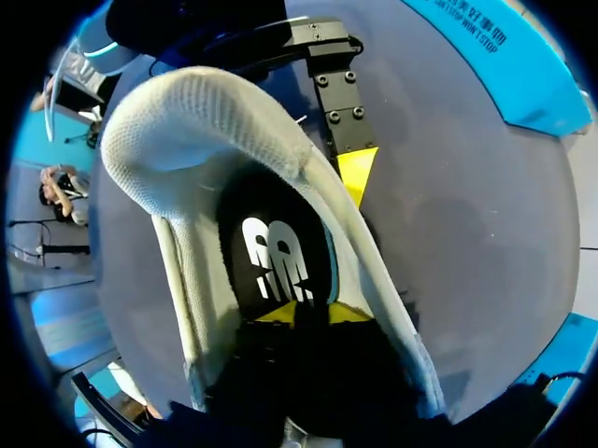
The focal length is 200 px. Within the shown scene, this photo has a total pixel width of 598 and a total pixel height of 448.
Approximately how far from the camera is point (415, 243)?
13.2 centimetres

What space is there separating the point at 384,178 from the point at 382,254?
5.5cm

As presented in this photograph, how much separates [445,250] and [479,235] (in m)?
0.044

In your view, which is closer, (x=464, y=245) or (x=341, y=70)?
(x=341, y=70)

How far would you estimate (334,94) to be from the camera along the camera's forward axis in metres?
0.077

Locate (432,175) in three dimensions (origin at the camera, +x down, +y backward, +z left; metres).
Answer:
(-0.043, -0.132, -0.095)

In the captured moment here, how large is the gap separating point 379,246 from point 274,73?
0.605 ft

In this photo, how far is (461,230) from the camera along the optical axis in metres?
0.128

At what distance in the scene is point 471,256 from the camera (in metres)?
0.127

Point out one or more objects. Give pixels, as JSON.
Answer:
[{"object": "black insole", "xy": [275, 251]}, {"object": "white collar", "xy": [187, 121]}]

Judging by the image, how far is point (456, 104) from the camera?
12.9cm

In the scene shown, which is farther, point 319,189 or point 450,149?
point 450,149

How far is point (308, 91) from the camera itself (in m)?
0.141

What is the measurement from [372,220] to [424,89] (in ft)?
0.484

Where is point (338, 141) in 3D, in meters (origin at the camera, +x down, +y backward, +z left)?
(-0.040, -0.082, -0.012)

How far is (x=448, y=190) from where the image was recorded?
0.130 metres

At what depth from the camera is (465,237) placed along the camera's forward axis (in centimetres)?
12.8

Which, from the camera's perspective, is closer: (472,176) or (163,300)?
(472,176)
